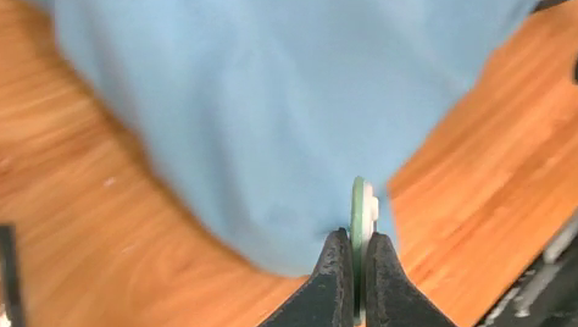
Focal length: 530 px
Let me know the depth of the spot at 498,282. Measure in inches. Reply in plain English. I'd estimate 16.1 inches.
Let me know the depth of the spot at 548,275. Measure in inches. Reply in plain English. I'd estimate 17.0 inches.
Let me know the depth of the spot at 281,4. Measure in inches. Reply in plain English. I'd estimate 12.4 inches.
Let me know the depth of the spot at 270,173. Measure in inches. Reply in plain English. I'd estimate 12.5 inches.
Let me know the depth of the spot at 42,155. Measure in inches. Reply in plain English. I'd estimate 12.2 inches.
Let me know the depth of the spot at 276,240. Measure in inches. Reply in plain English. I'd estimate 12.3 inches.
